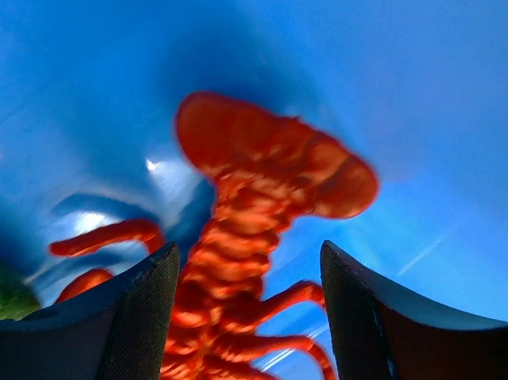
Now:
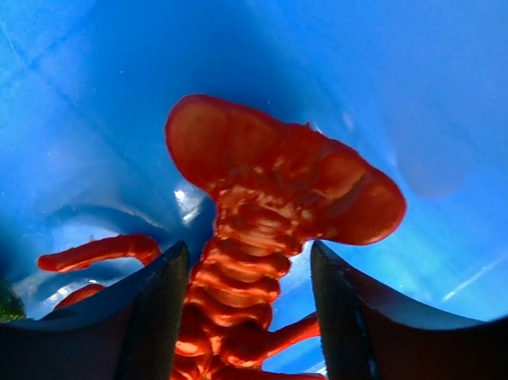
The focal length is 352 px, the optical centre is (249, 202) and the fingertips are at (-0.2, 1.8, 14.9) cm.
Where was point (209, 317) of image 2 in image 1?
[208, 291]
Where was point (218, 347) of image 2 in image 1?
[217, 317]
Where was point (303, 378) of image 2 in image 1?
[291, 339]
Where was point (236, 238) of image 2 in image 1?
[233, 218]
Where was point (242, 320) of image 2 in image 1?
[238, 292]
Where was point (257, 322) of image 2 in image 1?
[251, 292]
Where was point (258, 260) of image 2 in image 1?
[252, 237]
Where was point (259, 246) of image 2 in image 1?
[253, 225]
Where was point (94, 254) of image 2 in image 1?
[102, 239]
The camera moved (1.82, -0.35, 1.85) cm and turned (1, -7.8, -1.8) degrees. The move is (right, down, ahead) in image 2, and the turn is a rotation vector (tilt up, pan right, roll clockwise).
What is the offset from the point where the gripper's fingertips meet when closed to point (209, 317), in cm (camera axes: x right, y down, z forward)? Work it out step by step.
In image 1: (208, 291)
Lens distortion: small
Without the rotation = (208, 291) rotated by (-1, 7.8, 1.8) degrees = (253, 296)
Parallax in x = 253 − 209 = 44 px
Pixels from centre = 253 − 249 = 4 px
Depth = (focal length × move right − pixels from centre × move ahead) / parallax = (352 × 1.82 − 4 × 1.85) / 44 = (640.64 − 7.4) / 44 = 633.24 / 44 = 14.4 cm
Right of the camera = (x − centre x) × depth / focal length = (209 − 249) × 14.4 / 352 = -1.6 cm
Down from the camera = (y − centre y) × depth / focal length = (317 − 202) × 14.4 / 352 = 4.7 cm
From the fingertips = (right, down, depth) − fingertips = (-1.6, 4.7, 14.4) − (-0.2, 1.8, 14.9) = (-1.4, 2.9, -0.5) cm
Between the fingers? maybe
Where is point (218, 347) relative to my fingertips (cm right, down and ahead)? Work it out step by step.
In image 1: (217, 317)
Lens distortion: small
Without the rotation = (217, 317) rotated by (-1, 7.8, 1.8) degrees = (261, 323)
Parallax in x = 261 − 218 = 43 px
Pixels from centre = 261 − 249 = 12 px
Depth = (focal length × move right − pixels from centre × move ahead) / parallax = (352 × 1.82 − 12 × 1.85) / 43 = (640.64 − 22.2) / 43 = 618.44 / 43 = 14.4 cm
Right of the camera = (x − centre x) × depth / focal length = (218 − 249) × 14.4 / 352 = -1.3 cm
Down from the camera = (y − centre y) × depth / focal length = (347 − 202) × 14.4 / 352 = 5.9 cm
From the fingertips = (right, down, depth) − fingertips = (-1.3, 5.9, 14.4) − (-0.2, 1.8, 14.9) = (-1.1, 4.1, -0.5) cm
Between the fingers? no
